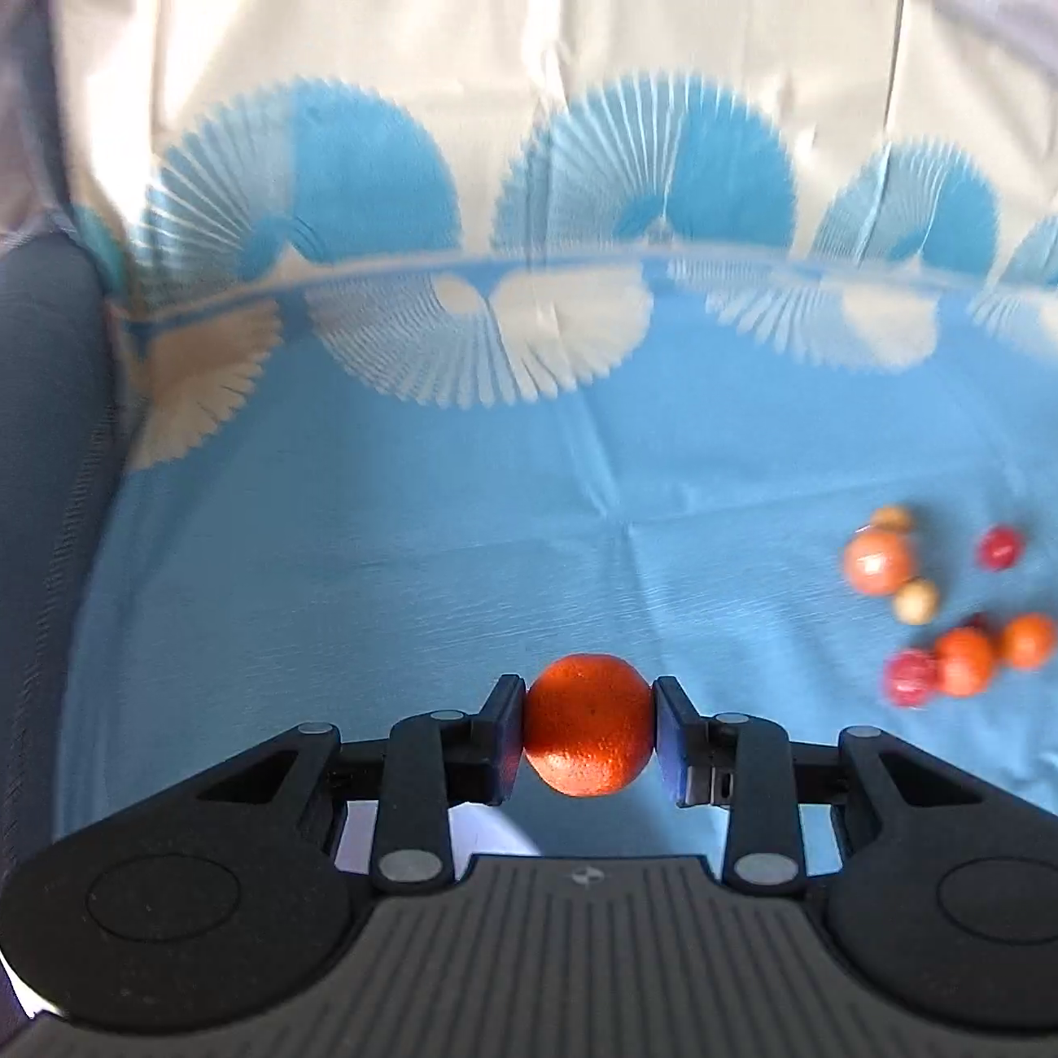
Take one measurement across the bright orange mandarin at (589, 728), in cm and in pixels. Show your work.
Real span ~ 3.3 cm
Opposite edges: (589, 654), (589, 796)
Apparent span = 796 - 654 = 142 px
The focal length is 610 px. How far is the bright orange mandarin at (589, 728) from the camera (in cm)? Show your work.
Distance from the camera = focal length * real span / apparent span = 610 * 3.3 / 142 = 14.2 cm
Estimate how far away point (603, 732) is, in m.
0.128
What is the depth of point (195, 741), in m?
0.246
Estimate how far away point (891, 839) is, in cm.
6.1
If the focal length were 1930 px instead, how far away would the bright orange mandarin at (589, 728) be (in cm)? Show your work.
Distance from the camera = focal length * real span / apparent span = 1930 * 3.3 / 142 = 44.9 cm
